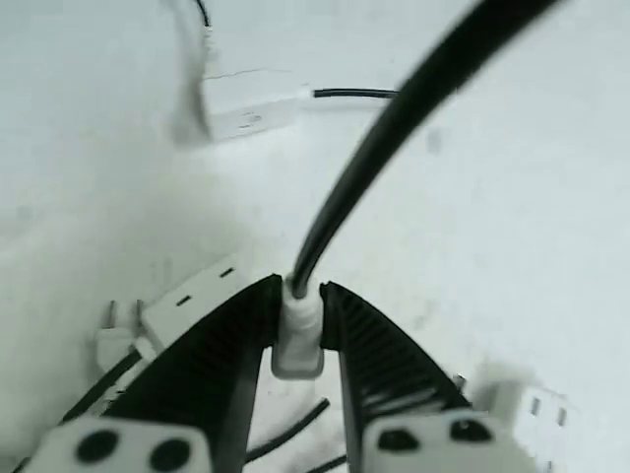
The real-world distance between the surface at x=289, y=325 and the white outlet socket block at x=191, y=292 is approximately 3.8 inches.
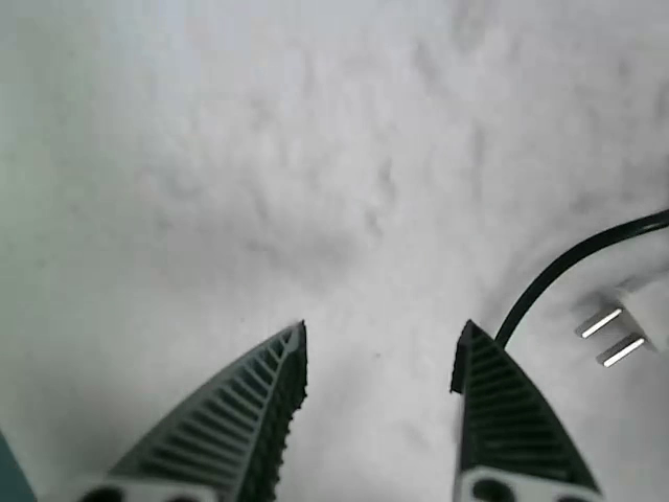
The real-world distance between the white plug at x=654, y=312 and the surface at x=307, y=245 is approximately 4.2 inches.
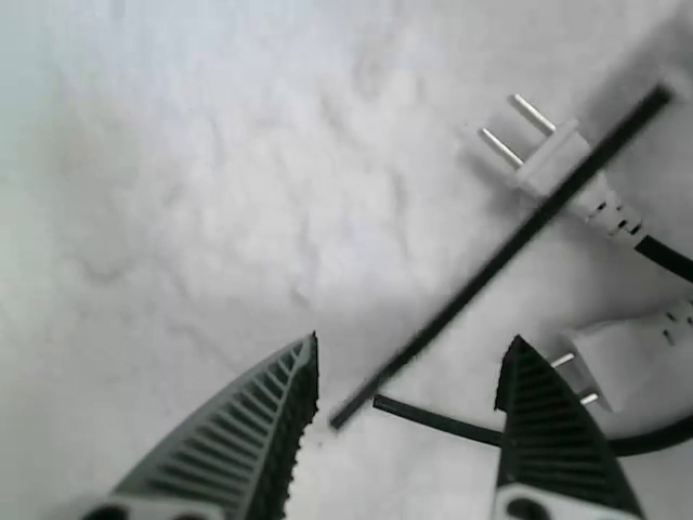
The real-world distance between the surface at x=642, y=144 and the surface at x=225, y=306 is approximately 4.7 inches.
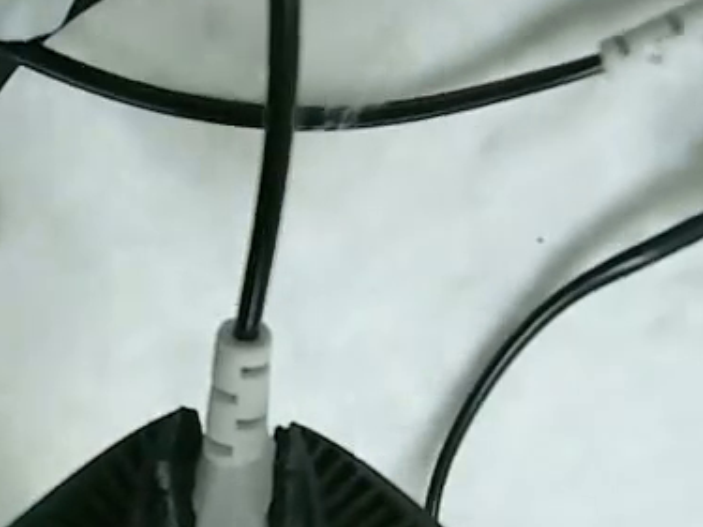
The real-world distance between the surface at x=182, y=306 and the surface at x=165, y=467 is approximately 2.4 inches.
